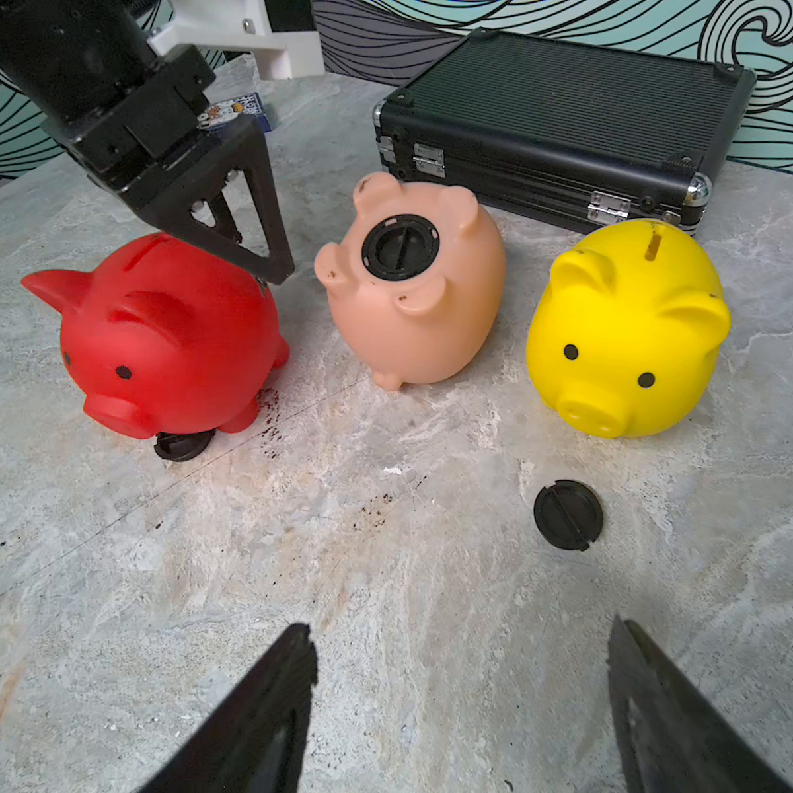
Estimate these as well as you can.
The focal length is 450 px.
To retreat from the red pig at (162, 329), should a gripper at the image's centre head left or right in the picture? Right.
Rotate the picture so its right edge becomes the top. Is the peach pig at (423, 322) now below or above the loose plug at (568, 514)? Below.
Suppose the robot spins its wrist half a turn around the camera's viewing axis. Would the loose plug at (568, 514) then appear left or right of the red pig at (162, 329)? Left.
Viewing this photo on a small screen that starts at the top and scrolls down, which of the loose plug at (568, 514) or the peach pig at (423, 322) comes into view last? The loose plug.
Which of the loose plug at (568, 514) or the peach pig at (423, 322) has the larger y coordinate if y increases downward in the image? The loose plug.
